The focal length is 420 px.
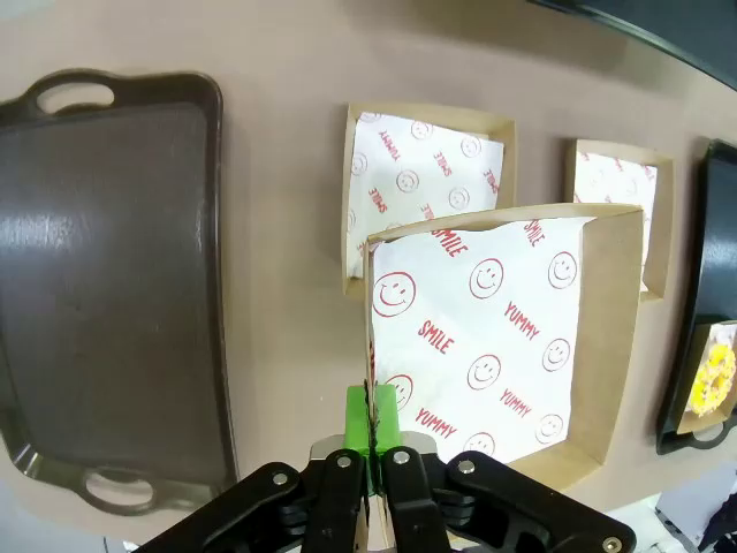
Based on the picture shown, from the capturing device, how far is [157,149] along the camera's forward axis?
11.53 inches

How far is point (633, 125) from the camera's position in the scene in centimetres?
33.7

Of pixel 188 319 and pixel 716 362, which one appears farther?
pixel 716 362

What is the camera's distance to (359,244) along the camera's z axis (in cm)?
33.0

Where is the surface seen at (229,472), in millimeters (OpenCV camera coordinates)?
(-133, 184, 359)

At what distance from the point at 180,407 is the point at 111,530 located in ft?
0.758

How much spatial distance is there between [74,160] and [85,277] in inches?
4.02

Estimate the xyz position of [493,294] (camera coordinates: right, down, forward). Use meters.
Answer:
(0.047, 0.005, 0.152)

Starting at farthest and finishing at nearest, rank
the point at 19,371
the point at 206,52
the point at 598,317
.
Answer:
the point at 19,371, the point at 206,52, the point at 598,317

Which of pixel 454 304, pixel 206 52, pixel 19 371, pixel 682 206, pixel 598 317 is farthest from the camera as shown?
pixel 682 206

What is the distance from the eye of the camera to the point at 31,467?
0.326 meters

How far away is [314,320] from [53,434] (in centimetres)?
32.1

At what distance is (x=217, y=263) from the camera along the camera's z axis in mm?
313

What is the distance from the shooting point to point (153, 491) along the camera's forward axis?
351 mm

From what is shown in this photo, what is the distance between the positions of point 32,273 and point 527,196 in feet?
1.498

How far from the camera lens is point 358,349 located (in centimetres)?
35.0

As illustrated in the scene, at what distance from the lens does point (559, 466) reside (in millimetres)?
185

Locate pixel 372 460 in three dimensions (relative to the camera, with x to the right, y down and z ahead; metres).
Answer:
(0.001, 0.053, 0.116)

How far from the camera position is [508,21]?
305 millimetres

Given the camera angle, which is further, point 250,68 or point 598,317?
point 250,68

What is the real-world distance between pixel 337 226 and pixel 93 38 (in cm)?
28.5

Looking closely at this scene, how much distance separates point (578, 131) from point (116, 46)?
420 millimetres

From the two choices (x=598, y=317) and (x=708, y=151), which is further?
(x=708, y=151)
